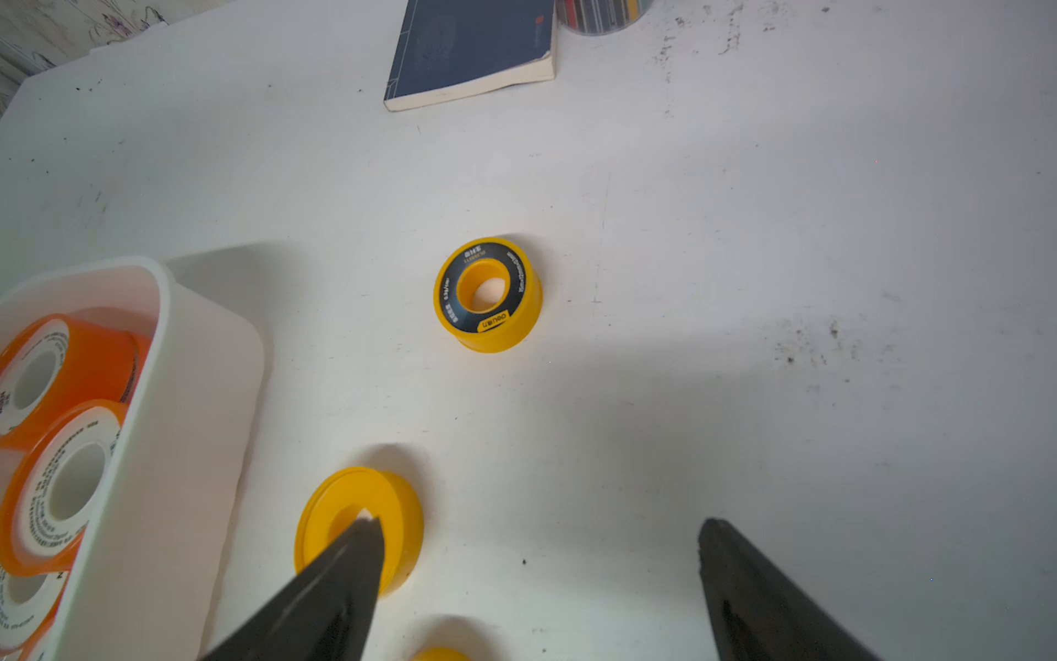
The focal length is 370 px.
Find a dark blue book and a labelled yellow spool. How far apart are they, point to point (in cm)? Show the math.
Dark blue book: at (471, 47), depth ~ 27.3 cm
Labelled yellow spool: at (490, 329), depth ~ 18.3 cm
Gap across the image ~ 19.5 cm
Depth gap = 27.3 - 18.3 = 9.0 cm
Total distance = sqrt(gap across the image**2 + depth gap**2) = sqrt(19.5**2 + 9.0**2) = 21.5 cm
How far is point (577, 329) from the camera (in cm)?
19.1
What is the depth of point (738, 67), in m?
0.220
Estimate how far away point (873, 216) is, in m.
0.173
